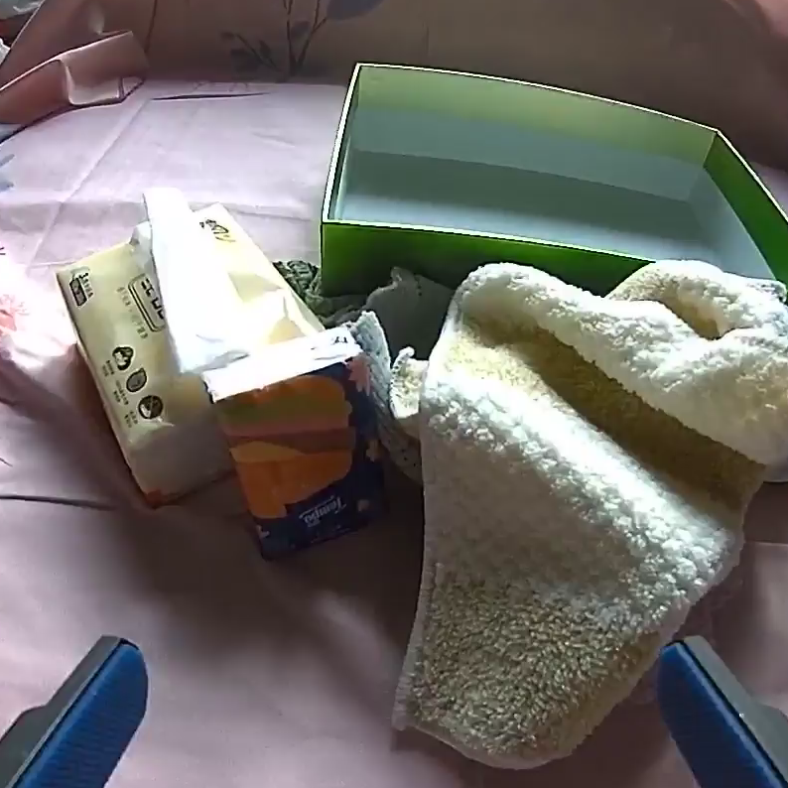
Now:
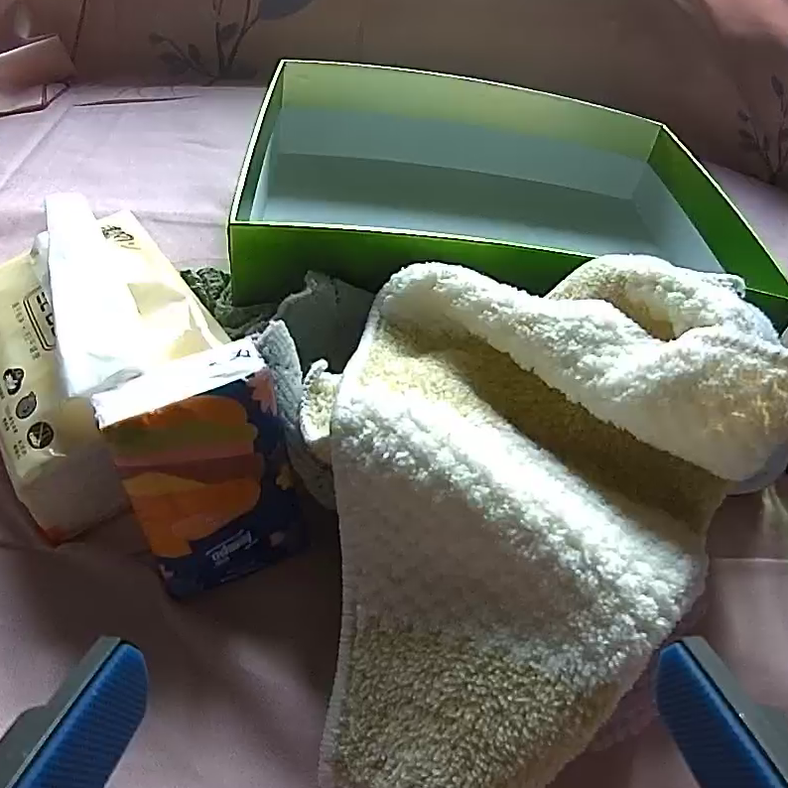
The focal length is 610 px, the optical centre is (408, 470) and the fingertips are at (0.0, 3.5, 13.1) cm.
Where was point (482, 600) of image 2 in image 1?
[546, 559]
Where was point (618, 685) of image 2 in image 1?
[660, 635]
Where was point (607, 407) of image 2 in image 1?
[658, 396]
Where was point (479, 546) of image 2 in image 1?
[546, 512]
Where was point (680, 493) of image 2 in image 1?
[721, 476]
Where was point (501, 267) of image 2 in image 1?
[568, 269]
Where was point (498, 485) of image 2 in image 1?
[563, 459]
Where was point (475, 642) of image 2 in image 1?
[539, 595]
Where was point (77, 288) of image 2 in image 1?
[182, 276]
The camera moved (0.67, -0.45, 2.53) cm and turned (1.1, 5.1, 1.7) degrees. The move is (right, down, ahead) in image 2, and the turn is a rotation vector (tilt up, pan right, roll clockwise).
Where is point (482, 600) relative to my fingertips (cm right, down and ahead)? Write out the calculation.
In image 1: (546, 559)
Lens distortion: small
Corrected for the turn = (546, 559) rotated by (-1.1, -5.1, -1.7) degrees = (493, 566)
Parallax in y = 566 - 600 = -34 px
Pixels from centre = 566 - 470 = 96 px
Depth = (focal length * move down - pixels from centre * move ahead) / parallax = (610 * (-0.45) - 96 * 2.53) / (-34) = (-274.5 - 242.88) / (-34) = -517.38 / (-34) = 15.2 cm
Right of the camera = (x - centre x) * depth / focal length = (482 - 408) * 15.2 / 610 = 1.8 cm
Down from the camera = (y - centre y) * depth / focal length = (600 - 470) * 15.2 / 610 = 3.2 cm
Offset = (right, down, depth) - fingertips = (1.8, 3.2, 15.2) - (0.0, 3.5, 13.1) = (1.8, -0.3, 2.1) cm
Would closing now pinch that exact spot? no
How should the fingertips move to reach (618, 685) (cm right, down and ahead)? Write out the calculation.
In image 1: (660, 635)
Lens distortion: too large to triangulate
Depth: about 13.0 cm
Right of the camera: about 4.9 cm
Down from the camera: about 5.0 cm
Offset = (right, down, depth) - fingertips = (4.9, 5.0, 13.0) - (0.0, 3.5, 13.1) = (4.9, 1.5, -0.1) cm
Would closing now pinch that exact spot? maybe
